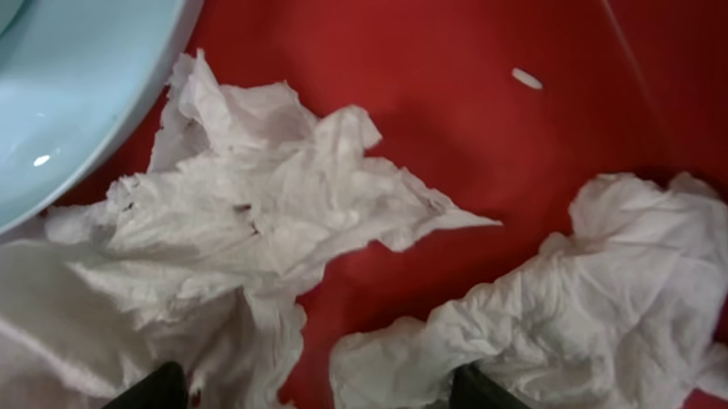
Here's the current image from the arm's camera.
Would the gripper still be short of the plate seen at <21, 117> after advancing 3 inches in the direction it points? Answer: No
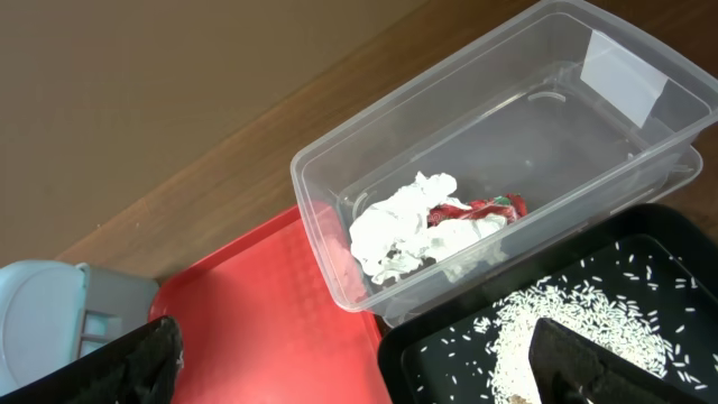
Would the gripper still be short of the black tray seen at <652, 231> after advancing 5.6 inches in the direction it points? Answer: Yes
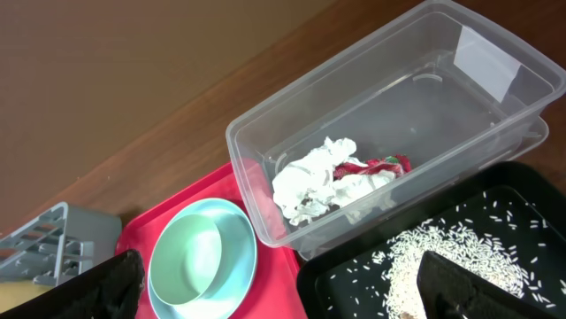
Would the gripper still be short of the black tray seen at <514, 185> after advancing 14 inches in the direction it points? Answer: No
